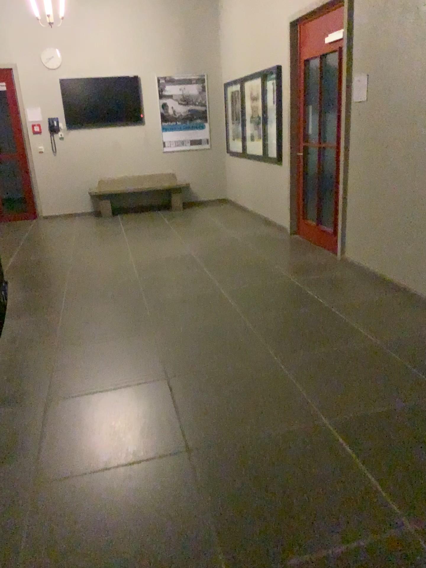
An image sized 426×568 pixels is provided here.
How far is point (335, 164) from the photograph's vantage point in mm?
4664

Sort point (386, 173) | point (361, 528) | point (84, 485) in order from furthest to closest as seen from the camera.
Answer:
1. point (386, 173)
2. point (84, 485)
3. point (361, 528)

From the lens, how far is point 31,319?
3770mm

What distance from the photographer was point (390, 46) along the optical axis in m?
3.59

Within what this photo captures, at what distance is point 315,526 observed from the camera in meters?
1.72

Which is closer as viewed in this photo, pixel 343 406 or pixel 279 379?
pixel 343 406

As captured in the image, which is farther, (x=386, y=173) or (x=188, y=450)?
(x=386, y=173)

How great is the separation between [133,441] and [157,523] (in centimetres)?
51

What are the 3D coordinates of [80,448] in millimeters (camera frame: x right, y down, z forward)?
(-624, 805, 2225)

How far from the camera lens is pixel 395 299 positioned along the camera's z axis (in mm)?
3670

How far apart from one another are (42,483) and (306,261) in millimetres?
3327

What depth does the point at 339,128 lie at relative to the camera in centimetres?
452

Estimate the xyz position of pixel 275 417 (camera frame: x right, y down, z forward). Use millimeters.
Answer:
(315, 697, 2354)

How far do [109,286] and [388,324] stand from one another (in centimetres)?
250

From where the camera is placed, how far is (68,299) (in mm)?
4156

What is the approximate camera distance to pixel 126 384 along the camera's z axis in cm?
276

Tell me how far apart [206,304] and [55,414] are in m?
1.64

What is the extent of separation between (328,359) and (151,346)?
117cm

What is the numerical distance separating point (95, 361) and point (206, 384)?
0.80 m

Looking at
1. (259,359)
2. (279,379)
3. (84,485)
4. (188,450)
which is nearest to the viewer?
(84,485)

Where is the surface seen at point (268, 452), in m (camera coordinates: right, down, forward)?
(0.25, 0.78, 2.11)

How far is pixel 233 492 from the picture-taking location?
1.90 m

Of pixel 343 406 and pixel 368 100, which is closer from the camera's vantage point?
pixel 343 406
